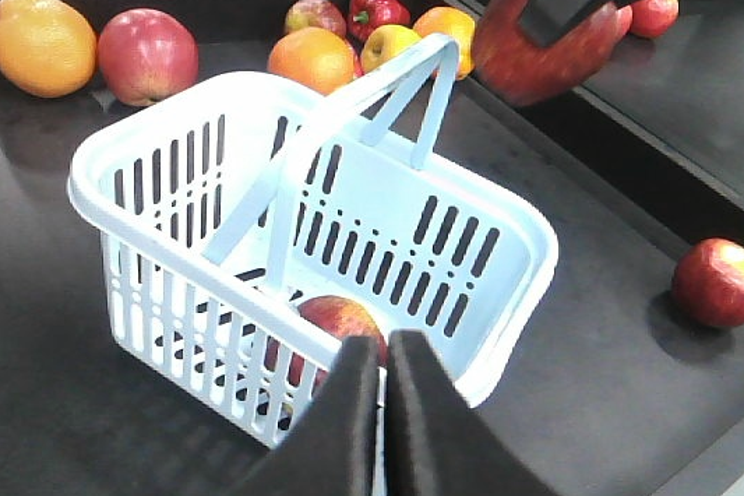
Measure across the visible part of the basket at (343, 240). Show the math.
Real size ≈ 27.2 cm
Edge pixels: (106, 288), (527, 204)
Apparent size = √((527 - 106)² + (288 - 204)²) = 429 px
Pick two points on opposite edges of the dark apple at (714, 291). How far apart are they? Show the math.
Real size ≈ 7.6 cm
Edge pixels: (696, 319), (743, 248)
Apparent size = √((743 - 696)² + (319 - 248)²) = 85 px
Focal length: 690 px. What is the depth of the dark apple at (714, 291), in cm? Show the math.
Depth = focal length · real size / apparent size = 690 · 7.6 / 85 = 61.7 cm
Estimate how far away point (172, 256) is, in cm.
35.1
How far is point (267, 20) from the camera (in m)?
0.859
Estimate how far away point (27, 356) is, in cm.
45.0
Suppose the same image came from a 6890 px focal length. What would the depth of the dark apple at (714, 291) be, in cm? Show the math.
Depth = focal length · real size / apparent size = 6890 · 7.6 / 85 = 616.0 cm
